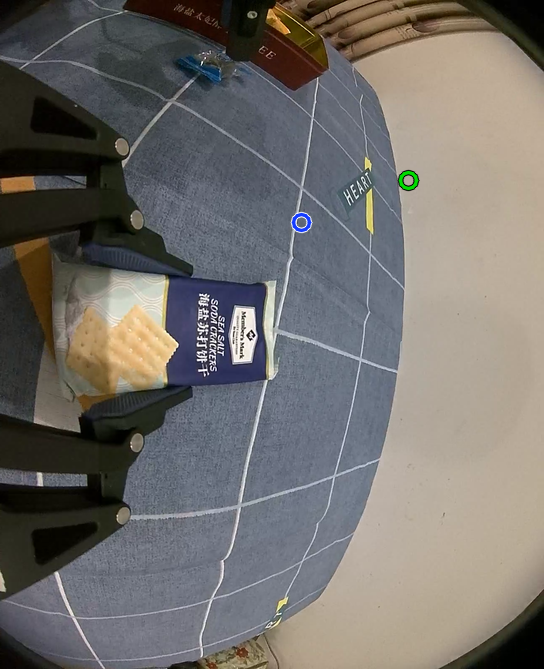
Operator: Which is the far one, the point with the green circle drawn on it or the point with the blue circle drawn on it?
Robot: the point with the green circle drawn on it
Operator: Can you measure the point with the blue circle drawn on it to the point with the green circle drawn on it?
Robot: 0.368 m
